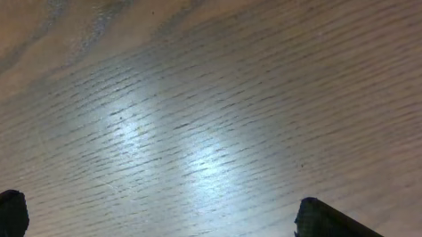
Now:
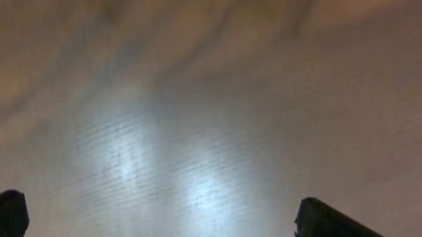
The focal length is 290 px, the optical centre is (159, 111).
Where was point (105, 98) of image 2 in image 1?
[104, 52]
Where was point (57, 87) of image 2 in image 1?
[52, 40]
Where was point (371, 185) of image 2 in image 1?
[390, 148]
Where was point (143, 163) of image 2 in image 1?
[147, 124]
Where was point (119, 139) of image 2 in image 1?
[121, 98]
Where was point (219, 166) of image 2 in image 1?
[227, 126]
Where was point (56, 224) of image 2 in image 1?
[57, 189]
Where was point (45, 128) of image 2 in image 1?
[42, 86]
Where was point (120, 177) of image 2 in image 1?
[122, 139]
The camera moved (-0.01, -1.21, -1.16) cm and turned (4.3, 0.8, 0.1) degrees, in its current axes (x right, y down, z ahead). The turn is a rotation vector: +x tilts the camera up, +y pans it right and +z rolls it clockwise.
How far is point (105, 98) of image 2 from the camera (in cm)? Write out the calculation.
Same point in image 1: (104, 52)
Lens distortion: small
Corrected for the turn = (104, 52) rotated by (-4.3, -0.8, -0.1) degrees = (100, 74)
Parallax in y = 74 − 98 = -24 px
Pixels from centre = 74 − 111 = -37 px
Depth = (focal length × move down − pixels from centre × move ahead) ÷ parallax = (290 × (-1.21) − (-37) × (-1.16)) ÷ (-24) = (-350.9 − 42.92) ÷ (-24) = -393.82 ÷ (-24) = 16.4 cm
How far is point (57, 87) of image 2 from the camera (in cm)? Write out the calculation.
Same point in image 1: (52, 40)
Lens distortion: small
Corrected for the turn = (52, 40) rotated by (-4.3, -0.8, -0.1) degrees = (49, 63)
Parallax in y = 63 − 87 = -24 px
Pixels from centre = 63 − 111 = -48 px
Depth = (focal length × move down − pixels from centre × move ahead) ÷ parallax = (290 × (-1.21) − (-48) × (-1.16)) ÷ (-24) = (-350.9 − 55.68) ÷ (-24) = -406.58 ÷ (-24) = 16.9 cm
